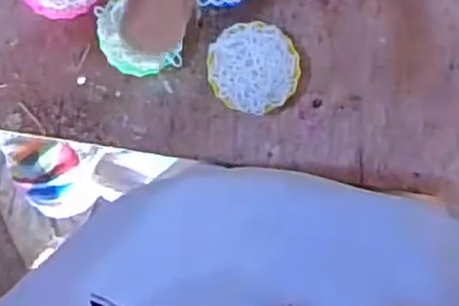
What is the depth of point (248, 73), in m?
0.460
